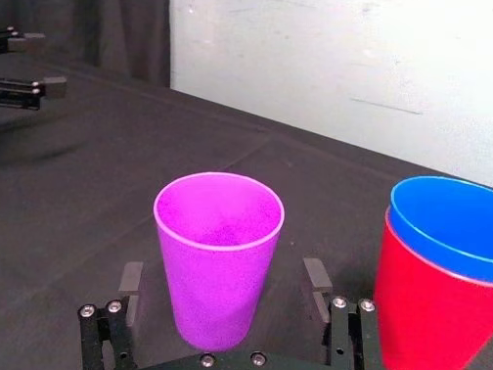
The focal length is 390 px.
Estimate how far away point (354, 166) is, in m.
0.396
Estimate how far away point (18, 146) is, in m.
0.421
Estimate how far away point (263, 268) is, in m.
0.184
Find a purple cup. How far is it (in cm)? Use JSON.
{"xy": [219, 255], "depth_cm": 16.4}
